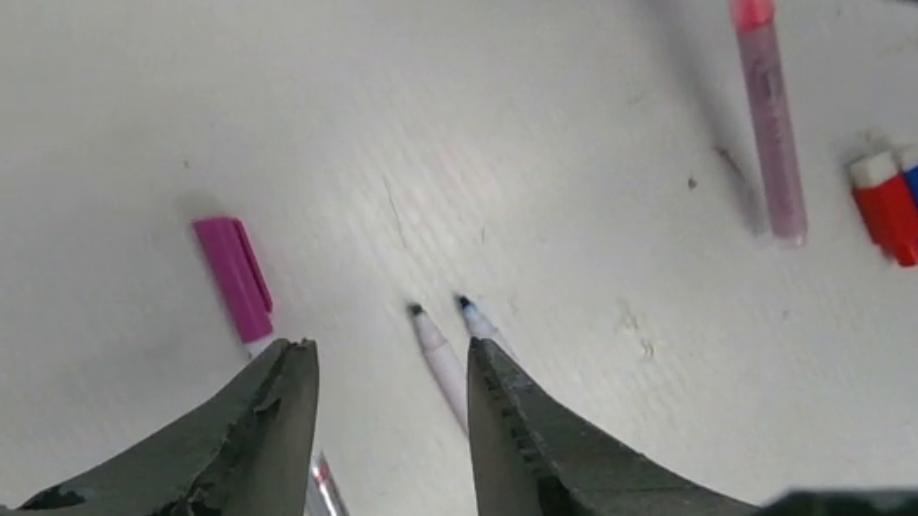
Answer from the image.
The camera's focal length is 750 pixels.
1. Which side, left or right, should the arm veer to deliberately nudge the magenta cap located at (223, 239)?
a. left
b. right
a
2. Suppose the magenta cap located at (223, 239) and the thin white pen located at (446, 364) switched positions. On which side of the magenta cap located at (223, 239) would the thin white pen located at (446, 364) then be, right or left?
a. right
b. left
b
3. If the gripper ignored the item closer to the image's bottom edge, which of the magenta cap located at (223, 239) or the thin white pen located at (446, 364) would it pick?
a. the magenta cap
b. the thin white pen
a
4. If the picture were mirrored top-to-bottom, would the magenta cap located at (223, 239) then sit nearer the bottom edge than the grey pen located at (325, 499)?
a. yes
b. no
a
